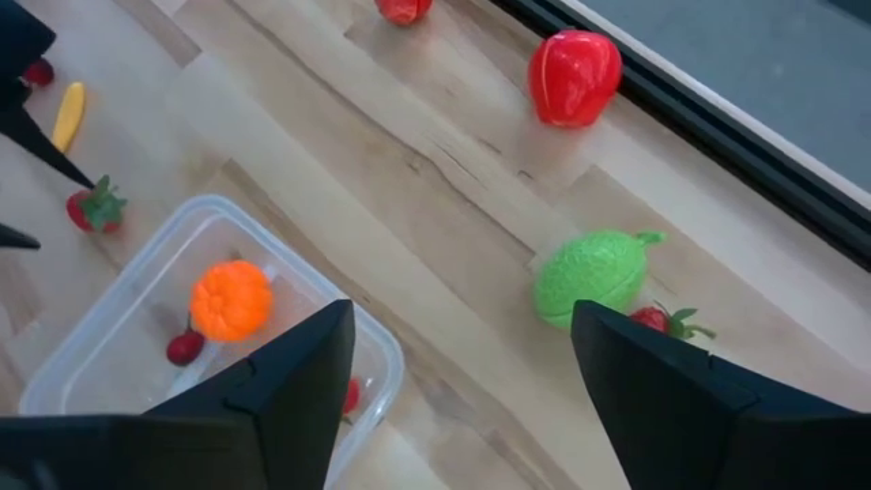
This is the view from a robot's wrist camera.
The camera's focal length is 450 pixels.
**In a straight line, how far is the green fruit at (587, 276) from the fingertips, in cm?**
16.0 cm

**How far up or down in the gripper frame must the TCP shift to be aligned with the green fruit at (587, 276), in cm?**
4.9 cm down

